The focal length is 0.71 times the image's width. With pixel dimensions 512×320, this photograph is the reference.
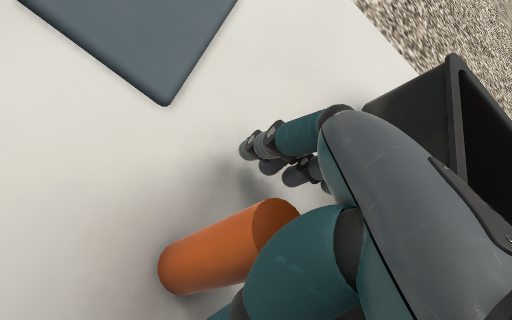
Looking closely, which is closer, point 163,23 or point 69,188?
point 69,188

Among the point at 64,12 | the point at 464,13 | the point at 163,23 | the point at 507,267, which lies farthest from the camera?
the point at 464,13

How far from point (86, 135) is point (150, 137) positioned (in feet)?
0.112

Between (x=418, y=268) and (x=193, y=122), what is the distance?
176 mm

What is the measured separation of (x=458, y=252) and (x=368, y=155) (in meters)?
0.039

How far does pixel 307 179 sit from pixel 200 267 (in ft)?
0.313

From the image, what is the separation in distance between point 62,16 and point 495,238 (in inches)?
8.40

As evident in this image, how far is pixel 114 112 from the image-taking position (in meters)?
0.199

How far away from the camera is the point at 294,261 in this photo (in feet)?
0.327

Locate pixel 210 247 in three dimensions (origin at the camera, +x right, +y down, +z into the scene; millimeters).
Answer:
(-18, 35, 147)

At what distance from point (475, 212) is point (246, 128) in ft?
0.600

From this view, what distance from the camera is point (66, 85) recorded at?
188 millimetres

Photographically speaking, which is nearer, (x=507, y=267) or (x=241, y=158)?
(x=507, y=267)

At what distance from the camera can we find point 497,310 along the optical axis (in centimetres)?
6.3

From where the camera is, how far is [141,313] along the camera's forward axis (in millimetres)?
173

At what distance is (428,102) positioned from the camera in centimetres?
27.7

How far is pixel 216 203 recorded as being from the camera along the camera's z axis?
0.219 metres

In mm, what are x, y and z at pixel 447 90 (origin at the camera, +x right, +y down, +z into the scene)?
(138, -50, 263)

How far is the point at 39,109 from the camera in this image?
0.176m

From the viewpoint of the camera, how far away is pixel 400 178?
3.75 inches

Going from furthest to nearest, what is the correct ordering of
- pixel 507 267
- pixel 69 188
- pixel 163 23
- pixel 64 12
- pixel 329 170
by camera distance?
pixel 163 23
pixel 64 12
pixel 69 188
pixel 329 170
pixel 507 267

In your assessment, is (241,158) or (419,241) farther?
(241,158)

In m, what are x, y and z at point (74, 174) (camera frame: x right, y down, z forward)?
(-0.087, 0.007, 0.176)
